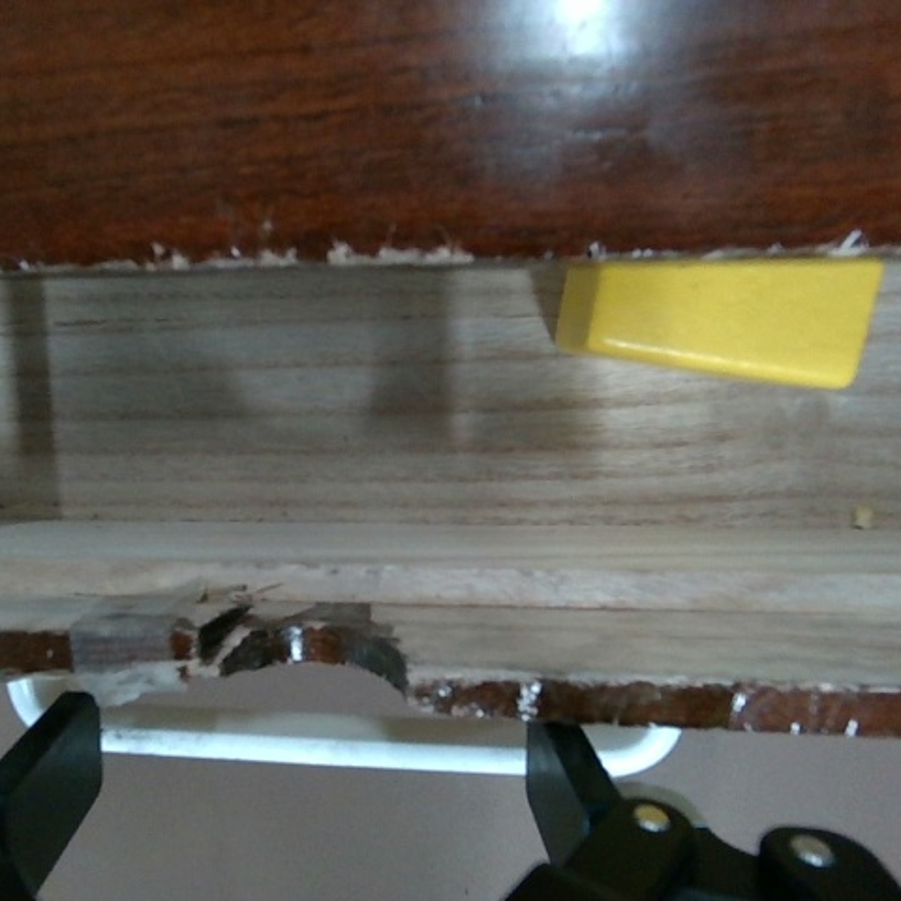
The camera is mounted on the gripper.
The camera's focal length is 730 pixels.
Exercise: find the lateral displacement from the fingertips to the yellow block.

Looks like 3.8 inches to the right.

